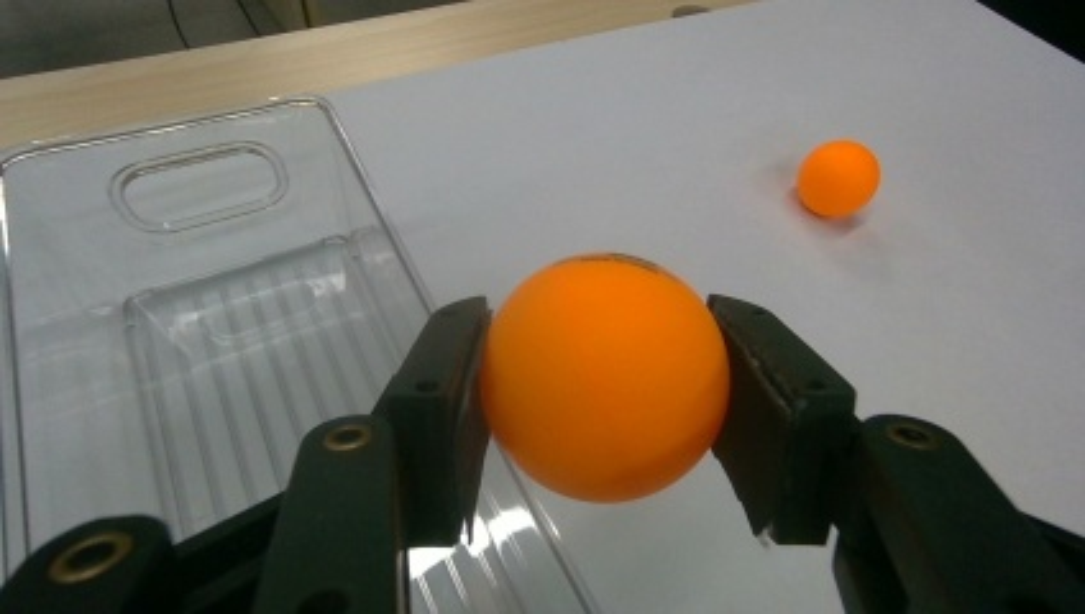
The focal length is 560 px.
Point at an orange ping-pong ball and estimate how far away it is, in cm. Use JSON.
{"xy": [605, 377], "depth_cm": 6.6}
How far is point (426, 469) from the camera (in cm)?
7.2
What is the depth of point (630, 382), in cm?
6.6
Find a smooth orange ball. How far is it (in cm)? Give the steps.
Location: (838, 172)
Edges: (839, 141), (839, 216)
Size in the image = 216 − 141 = 75 px
Physical size ≈ 3.8 cm
Depth = focal length × physical size / size in the image = 560 × 3.8 / 75 = 28.4 cm
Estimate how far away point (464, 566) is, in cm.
18.6
